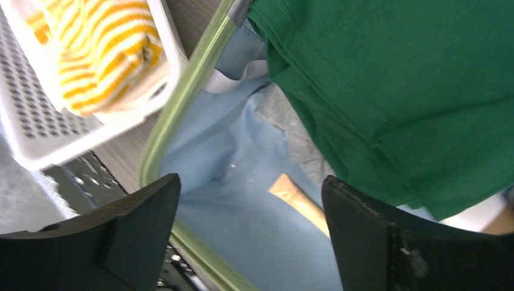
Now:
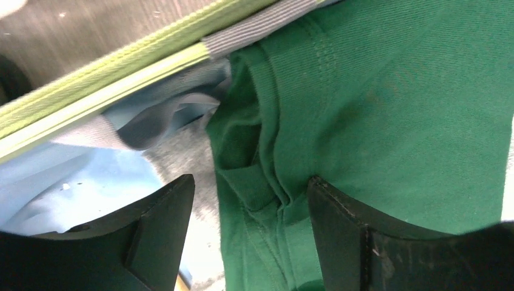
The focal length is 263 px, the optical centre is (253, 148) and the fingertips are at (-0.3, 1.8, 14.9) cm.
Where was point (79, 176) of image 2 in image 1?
[234, 147]
